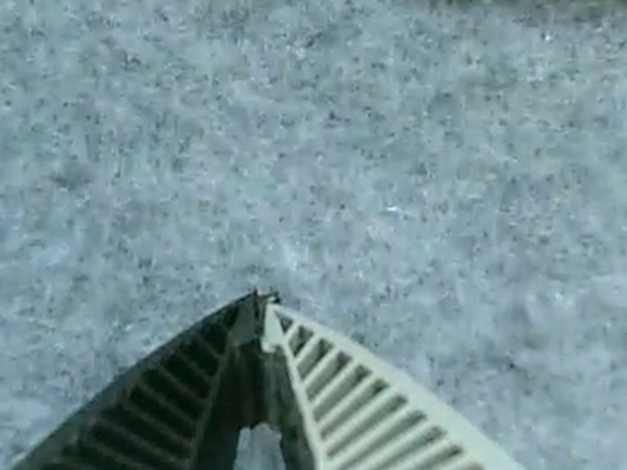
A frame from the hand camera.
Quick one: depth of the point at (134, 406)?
roughly 103 millimetres
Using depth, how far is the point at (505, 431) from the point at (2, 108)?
roughly 98 millimetres
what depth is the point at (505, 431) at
roughly 134 millimetres
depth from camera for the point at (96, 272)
roughly 135 millimetres
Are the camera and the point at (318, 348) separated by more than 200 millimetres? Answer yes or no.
no
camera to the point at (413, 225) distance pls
roughly 135 millimetres
